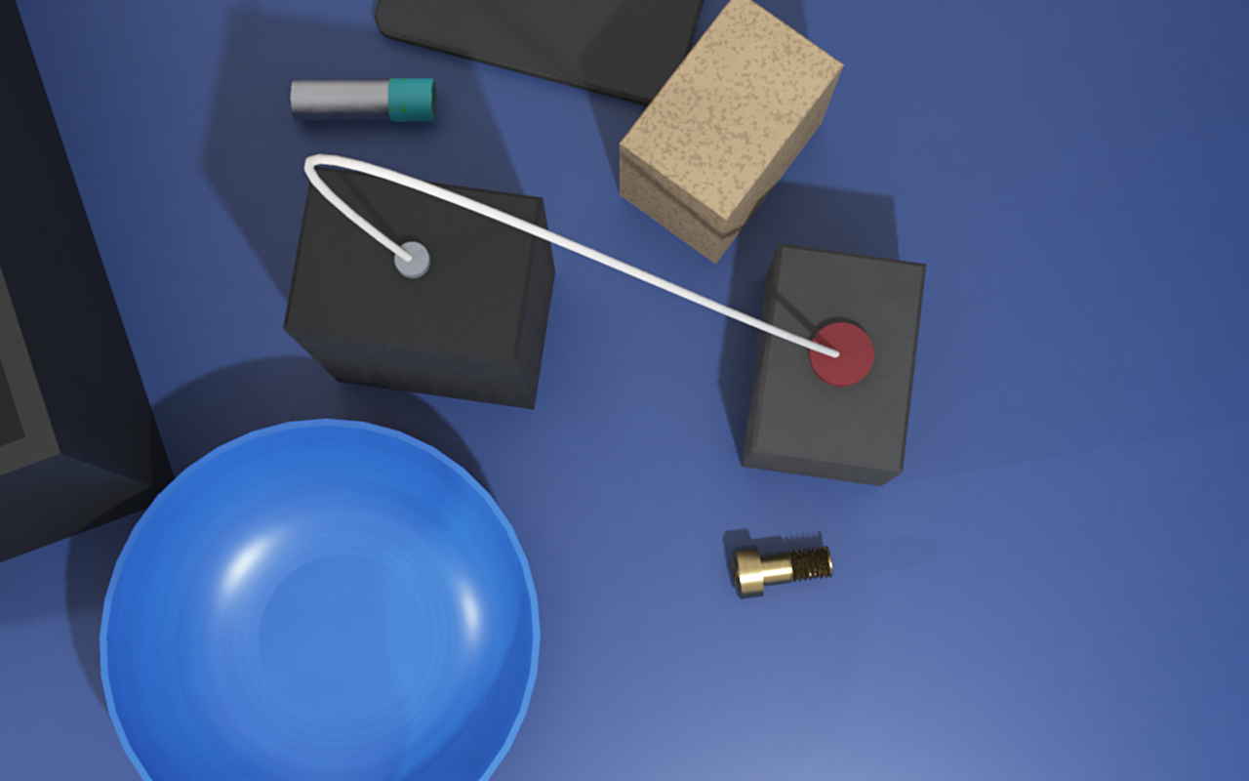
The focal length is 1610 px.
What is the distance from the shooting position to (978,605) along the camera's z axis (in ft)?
2.538

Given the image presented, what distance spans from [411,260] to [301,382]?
16.0 cm

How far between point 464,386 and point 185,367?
0.495ft

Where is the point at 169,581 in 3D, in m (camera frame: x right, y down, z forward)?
(-0.212, 0.089, 0.748)

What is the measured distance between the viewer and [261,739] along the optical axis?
0.754 metres

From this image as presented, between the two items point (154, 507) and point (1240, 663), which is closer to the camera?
point (154, 507)

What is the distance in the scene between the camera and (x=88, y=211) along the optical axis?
804 millimetres

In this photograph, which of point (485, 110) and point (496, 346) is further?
point (485, 110)

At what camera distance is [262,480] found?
756 millimetres

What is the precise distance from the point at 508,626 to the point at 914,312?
0.236 metres

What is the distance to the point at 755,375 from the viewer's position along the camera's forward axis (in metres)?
0.770

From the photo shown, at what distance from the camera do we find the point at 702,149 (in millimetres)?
722

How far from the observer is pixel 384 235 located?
2.175 feet

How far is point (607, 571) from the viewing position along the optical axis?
0.776 metres

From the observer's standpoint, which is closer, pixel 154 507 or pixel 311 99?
pixel 154 507

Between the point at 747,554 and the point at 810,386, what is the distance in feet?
0.291

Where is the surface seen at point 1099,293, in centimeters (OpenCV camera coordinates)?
(23.6, -4.8, 79.9)
